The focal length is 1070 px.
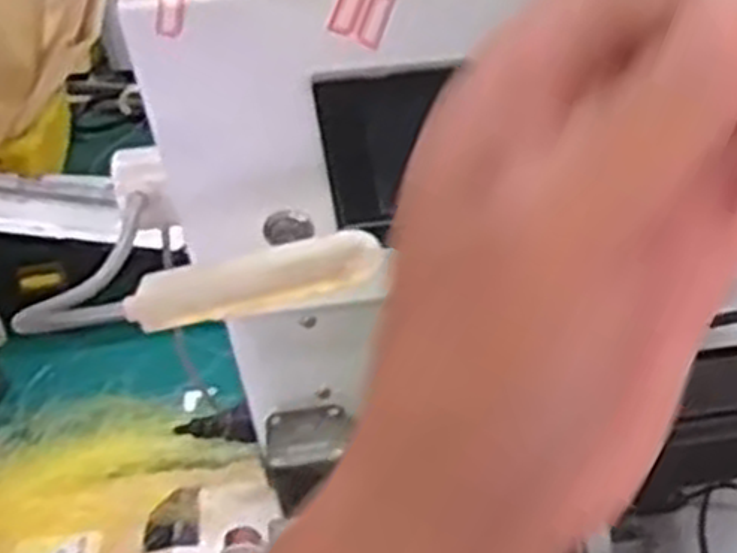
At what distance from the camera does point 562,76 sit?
21.9 cm

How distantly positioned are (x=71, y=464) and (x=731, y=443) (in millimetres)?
442

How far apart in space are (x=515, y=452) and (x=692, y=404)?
0.380m

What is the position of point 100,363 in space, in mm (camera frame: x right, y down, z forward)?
(-192, 68, 850)

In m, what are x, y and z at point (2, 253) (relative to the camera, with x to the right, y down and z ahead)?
(-0.269, -0.014, 0.890)

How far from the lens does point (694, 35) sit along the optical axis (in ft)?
0.713

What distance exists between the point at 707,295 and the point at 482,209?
6.7cm

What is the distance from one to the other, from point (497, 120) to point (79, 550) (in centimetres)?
57.1

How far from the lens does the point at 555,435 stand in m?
0.205

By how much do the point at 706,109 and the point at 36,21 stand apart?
0.927 meters

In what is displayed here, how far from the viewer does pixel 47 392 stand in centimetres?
82.5

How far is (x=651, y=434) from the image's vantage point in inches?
9.28

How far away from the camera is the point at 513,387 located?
0.663 feet

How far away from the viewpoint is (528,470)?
0.209 metres

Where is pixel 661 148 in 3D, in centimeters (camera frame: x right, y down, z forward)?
(5.9, -2.6, 20.8)

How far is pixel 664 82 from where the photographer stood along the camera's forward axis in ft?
0.703

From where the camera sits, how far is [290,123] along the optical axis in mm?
479
